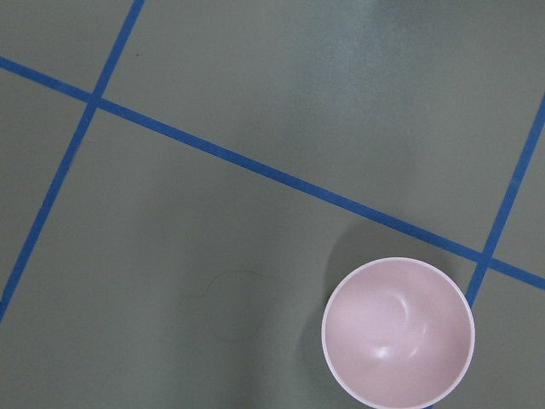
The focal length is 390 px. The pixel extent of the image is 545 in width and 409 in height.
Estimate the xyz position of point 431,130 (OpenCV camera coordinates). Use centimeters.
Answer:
(15.3, -7.0, 37.8)

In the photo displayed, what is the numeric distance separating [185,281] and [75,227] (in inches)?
4.66

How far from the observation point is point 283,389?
1.218 ft

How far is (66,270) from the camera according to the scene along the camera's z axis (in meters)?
0.377

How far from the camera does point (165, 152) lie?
0.380m

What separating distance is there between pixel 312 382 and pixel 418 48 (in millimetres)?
337

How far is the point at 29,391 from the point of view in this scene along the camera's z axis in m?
0.372

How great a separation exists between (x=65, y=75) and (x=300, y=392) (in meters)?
0.382

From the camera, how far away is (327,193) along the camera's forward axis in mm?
377

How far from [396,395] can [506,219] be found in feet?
0.636

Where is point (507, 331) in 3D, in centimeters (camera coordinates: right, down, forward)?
(22.3, 12.1, 37.1)

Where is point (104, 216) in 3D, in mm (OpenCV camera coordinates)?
(-162, 12, 379)

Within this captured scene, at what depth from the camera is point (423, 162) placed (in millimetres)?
377

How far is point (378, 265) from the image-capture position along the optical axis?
32.4 cm

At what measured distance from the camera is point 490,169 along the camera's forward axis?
0.376 metres

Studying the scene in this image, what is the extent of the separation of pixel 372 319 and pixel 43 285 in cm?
31.4

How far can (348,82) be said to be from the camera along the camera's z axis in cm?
38.1

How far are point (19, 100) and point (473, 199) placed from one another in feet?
1.480
